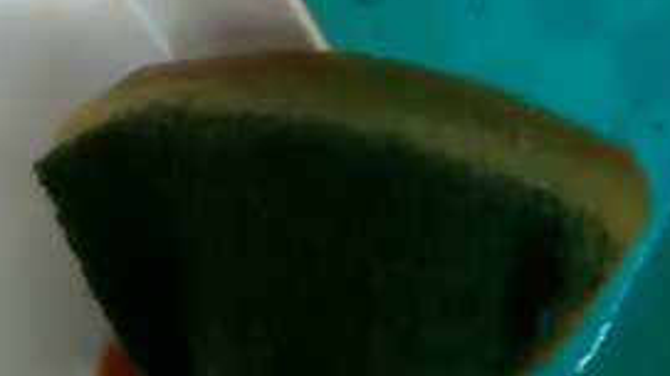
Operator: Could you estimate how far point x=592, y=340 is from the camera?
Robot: 12.3 centimetres
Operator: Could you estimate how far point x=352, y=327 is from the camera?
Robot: 7.5 centimetres
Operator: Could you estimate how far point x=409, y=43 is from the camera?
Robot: 11.4 centimetres
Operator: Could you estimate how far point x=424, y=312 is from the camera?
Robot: 7.5 centimetres
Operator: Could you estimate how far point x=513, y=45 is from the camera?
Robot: 11.7 centimetres
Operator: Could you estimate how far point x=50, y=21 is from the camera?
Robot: 9.7 centimetres
